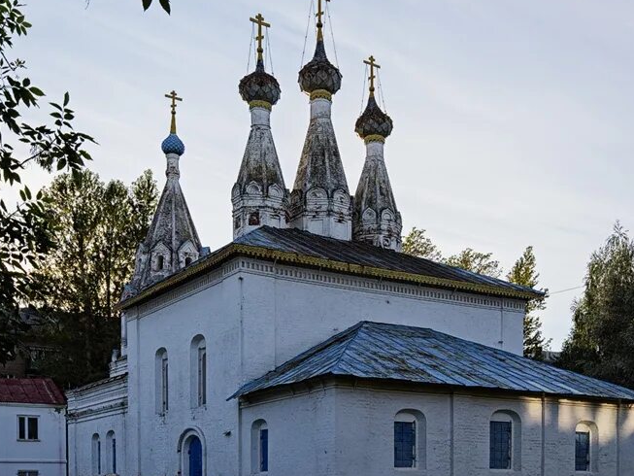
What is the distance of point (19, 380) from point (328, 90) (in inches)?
776

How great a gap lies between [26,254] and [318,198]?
1925 cm

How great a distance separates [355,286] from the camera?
21900mm

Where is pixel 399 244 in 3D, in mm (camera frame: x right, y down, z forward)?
(2813, 215, 28886)

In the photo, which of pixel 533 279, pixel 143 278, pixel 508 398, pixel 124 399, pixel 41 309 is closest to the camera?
pixel 41 309

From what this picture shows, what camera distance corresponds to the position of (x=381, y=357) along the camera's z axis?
18.2 m

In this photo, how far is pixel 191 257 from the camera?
105 ft

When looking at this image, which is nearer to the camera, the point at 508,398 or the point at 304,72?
the point at 508,398

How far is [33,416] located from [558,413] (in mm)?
24465

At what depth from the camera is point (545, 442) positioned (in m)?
19.6

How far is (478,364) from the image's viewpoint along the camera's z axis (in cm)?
1999

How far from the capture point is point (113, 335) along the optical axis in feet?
132

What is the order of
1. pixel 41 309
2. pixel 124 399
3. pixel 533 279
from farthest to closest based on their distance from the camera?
pixel 533 279
pixel 124 399
pixel 41 309

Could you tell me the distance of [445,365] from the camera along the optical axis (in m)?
19.1

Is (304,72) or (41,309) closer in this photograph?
(41,309)

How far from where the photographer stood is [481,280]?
24.4 metres

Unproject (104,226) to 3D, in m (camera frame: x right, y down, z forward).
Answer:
(-10.27, -0.54, 40.87)

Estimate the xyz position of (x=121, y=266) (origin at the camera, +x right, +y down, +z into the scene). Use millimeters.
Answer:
(-9449, 1387, 40951)

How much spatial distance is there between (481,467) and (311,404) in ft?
13.9

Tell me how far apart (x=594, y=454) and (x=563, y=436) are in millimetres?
1317

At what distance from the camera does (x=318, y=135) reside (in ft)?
91.6

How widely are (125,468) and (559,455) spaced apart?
12.7 meters

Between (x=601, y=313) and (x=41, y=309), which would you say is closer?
(x=41, y=309)
